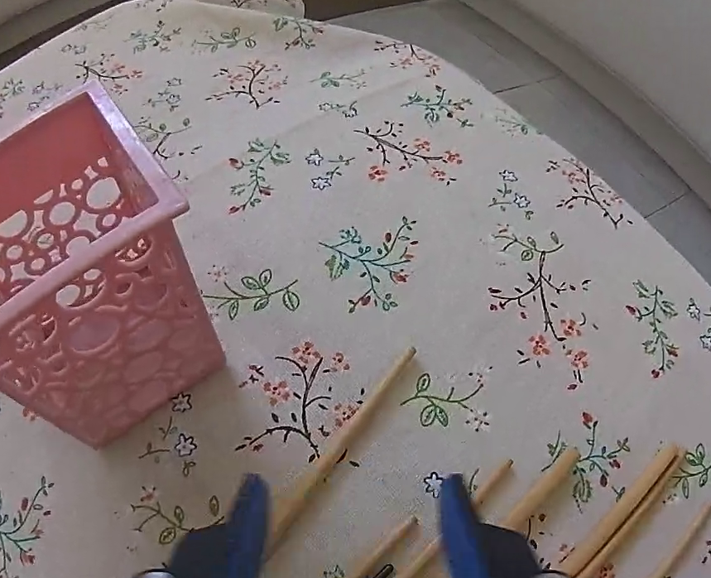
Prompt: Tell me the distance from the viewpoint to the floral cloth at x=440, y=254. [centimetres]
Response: 23.6 cm

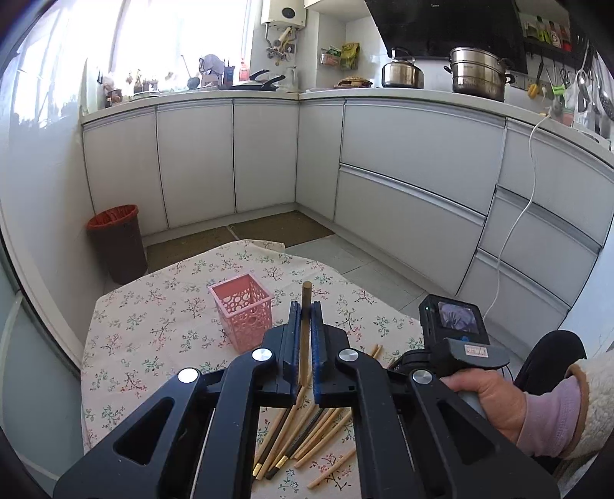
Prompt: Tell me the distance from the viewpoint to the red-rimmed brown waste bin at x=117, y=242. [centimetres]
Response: 73.0 cm

